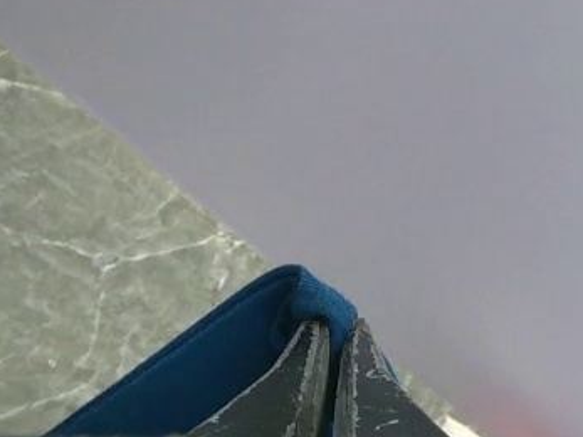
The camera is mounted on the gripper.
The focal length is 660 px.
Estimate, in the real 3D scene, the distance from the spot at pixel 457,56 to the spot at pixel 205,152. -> Taking depth into account, the spot at pixel 457,56 and the spot at pixel 205,152 are 307 millimeters apart.
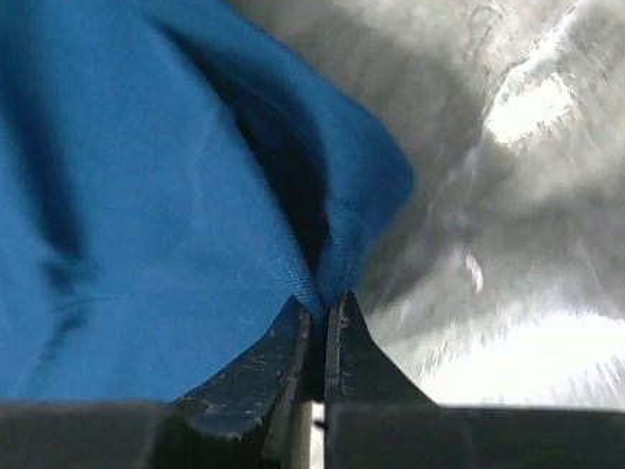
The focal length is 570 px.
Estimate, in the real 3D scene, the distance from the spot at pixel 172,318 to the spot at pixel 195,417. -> Taking depth into account, the spot at pixel 172,318 and the spot at pixel 195,417 are 198 millimeters apart.
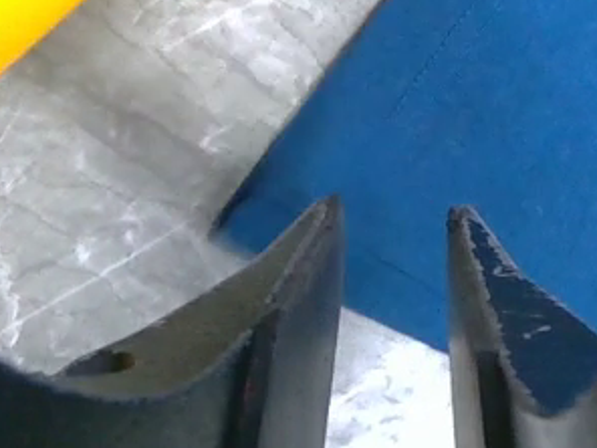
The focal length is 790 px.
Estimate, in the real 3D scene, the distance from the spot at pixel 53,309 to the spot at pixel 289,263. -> Taking depth into account, the spot at pixel 53,309 and the spot at pixel 289,263 are 80 millimeters apart.
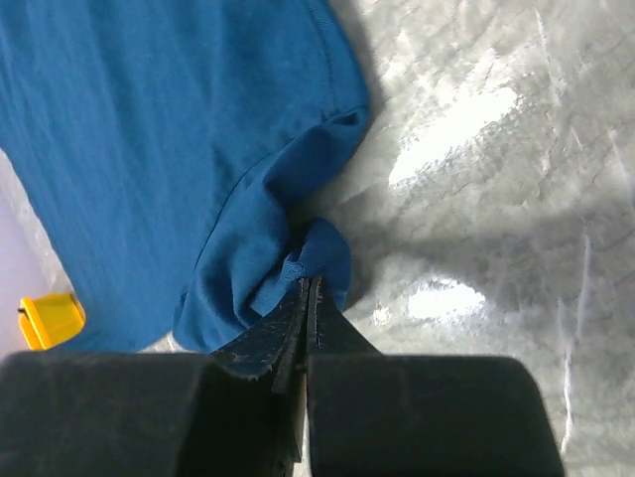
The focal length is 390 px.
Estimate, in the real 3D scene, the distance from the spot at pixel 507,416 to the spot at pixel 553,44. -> Taking depth into account, the spot at pixel 507,416 and the spot at pixel 553,44 are 104 millimeters apart.
